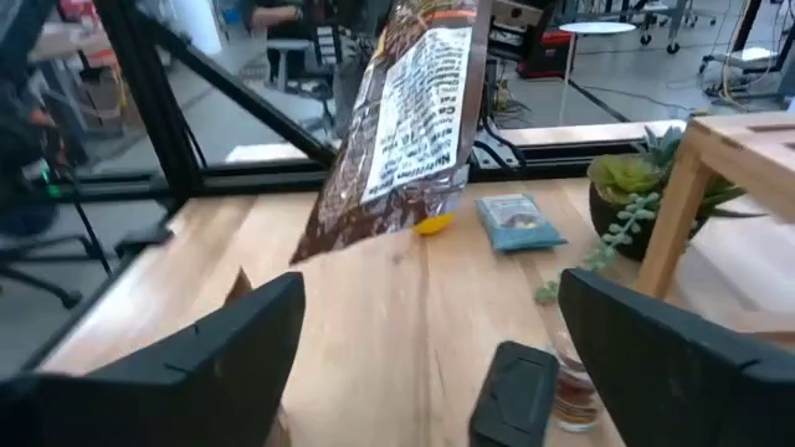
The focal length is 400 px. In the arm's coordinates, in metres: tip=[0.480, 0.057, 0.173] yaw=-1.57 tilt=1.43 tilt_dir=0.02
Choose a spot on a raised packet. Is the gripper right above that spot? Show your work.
Raised packet: at (404, 124)
Spot straight below the gripper: (434, 289)
Gap right in the image: about -0.005 m
Gap up in the image: about 0.037 m
Image right, in the arm's axes = (cos(yaw), sin(yaw)) = (cos(-1.57), sin(-1.57)) = (0.001, -1.000)
Image up, in the arm's axes = (-sin(yaw), cos(yaw)) = (1.000, 0.001)
Move = gap right * image right + gap up * image up = -0.005 * (0.001, -1.000) + 0.037 * (1.000, 0.001) = (0.037, 0.005) m
Target = tip + move = (0.480, 0.057) + (0.037, 0.005) = (0.517, 0.062) m
Length of the move = sqrt(0.037^2 + 0.005^2) = 0.037 m
Lined up (within 0.02 m)? 0.037 >= 0.02, so no
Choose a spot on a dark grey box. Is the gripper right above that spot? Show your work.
Dark grey box: at (516, 391)
Spot straight below the gripper: (434, 289)
Gap right in the image: about 0.038 m
Gap up in the image: about 0.038 m (measured parallel to the ground, though from here the point appears below the landing spot)
Image right, in the arm's axes = (cos(yaw), sin(yaw)) = (cos(-1.57), sin(-1.57)) = (0.001, -1.000)
Image up, in the arm's axes = (-sin(yaw), cos(yaw)) = (1.000, 0.001)
Move = gap right * image right + gap up * image up = 0.038 * (0.001, -1.000) + 0.038 * (1.000, 0.001) = (0.038, -0.038) m
Target = tip + move = (0.480, 0.057) + (0.038, -0.038) = (0.518, 0.019) m
Length of the move = sqrt(0.038^2 + (-0.038)^2) = 0.054 m
Lined up (within 0.02 m)? 0.054 >= 0.02, so no
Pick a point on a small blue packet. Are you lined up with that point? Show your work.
Small blue packet: at (516, 217)
Spot straight below the gripper: (434, 289)
Gap right in the image: about 0.103 m
Gap up in the image: about 0.284 m
Image right, in the arm's axes = (cos(yaw), sin(yaw)) = (cos(-1.57), sin(-1.57)) = (0.001, -1.000)
Image up, in the arm's axes = (-sin(yaw), cos(yaw)) = (1.000, 0.001)
Move = gap right * image right + gap up * image up = 0.103 * (0.001, -1.000) + 0.284 * (1.000, 0.001) = (0.284, -0.103) m
Target = tip + move = (0.480, 0.057) + (0.284, -0.103) = (0.764, -0.046) m
Length of the move = sqrt(0.284^2 + (-0.103)^2) = 0.302 m
Lined up (within 0.02 m)? 0.302 >= 0.02, so no
